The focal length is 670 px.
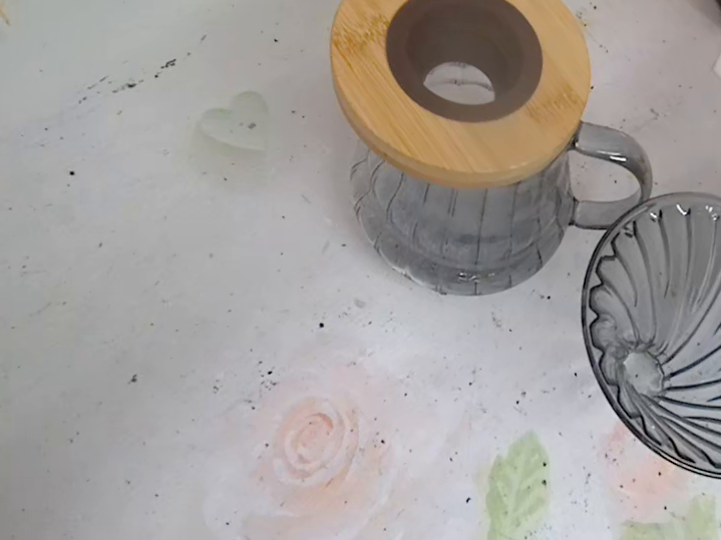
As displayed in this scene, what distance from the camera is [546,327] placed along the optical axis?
0.330 metres

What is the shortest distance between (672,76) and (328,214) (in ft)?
0.735

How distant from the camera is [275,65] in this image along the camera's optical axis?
0.385m

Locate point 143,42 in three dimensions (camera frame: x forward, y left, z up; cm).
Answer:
(39.0, 10.5, 11.1)

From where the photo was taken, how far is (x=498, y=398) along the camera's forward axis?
1.046ft

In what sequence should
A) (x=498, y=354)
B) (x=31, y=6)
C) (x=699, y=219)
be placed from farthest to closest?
(x=31, y=6) → (x=498, y=354) → (x=699, y=219)

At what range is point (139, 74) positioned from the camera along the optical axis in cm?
38.3

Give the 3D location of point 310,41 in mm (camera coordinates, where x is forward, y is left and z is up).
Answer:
(391, 23, 119)

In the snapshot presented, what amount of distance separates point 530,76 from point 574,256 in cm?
11.9

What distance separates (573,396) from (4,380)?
0.245 metres

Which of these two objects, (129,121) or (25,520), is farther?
(129,121)

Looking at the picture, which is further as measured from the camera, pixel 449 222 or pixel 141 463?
pixel 141 463

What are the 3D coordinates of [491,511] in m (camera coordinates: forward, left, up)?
(0.301, -0.060, -0.101)

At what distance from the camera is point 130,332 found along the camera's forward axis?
335mm

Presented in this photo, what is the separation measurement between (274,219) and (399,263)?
0.219 ft

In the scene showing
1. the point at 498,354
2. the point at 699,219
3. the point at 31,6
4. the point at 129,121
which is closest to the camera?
the point at 699,219

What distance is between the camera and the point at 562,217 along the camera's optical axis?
0.314 metres

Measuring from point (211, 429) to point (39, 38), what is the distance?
209 millimetres

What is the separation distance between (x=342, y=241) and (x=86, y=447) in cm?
13.3

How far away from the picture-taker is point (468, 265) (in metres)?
0.309

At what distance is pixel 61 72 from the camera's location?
15.10 inches

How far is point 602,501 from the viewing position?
0.984ft
